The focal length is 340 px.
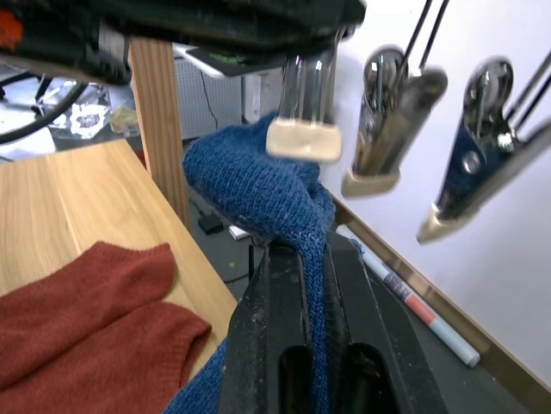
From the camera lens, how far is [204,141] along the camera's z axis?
0.320ft

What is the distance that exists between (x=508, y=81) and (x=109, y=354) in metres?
0.286

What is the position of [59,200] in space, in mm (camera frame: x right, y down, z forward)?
(-249, -8, 378)

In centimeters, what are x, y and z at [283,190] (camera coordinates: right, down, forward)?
(0.2, -0.4, 8.4)

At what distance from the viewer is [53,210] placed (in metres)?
0.364

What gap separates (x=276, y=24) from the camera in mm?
91

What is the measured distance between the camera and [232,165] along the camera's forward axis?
0.089 m

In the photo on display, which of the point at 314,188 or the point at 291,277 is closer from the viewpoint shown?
the point at 291,277

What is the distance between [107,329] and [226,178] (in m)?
0.227

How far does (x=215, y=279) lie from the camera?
31.1cm

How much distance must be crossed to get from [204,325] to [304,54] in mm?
221

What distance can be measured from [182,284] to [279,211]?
0.805 ft

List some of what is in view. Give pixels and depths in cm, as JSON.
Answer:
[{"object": "cream-tipped clip", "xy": [300, 138], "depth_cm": 9.8}, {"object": "knit", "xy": [262, 193], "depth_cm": 8.4}]

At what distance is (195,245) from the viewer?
342 mm

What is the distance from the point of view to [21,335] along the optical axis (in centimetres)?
23.9

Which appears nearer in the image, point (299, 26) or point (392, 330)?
point (392, 330)

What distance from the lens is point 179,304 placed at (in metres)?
0.285
